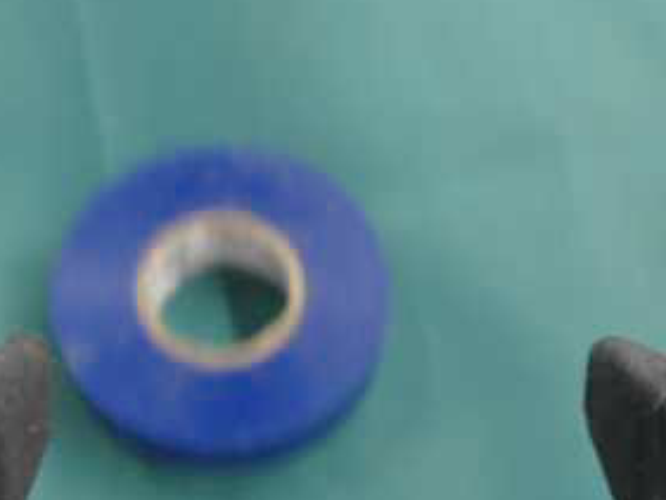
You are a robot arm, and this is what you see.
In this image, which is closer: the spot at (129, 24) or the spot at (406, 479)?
The spot at (406, 479).
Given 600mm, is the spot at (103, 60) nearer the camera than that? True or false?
true
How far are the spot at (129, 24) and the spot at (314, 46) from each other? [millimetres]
Just about 49mm.
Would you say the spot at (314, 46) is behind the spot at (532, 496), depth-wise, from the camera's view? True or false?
true
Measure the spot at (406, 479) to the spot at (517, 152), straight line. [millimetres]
Looks like 92mm.
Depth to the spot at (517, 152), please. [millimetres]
That's 381mm.
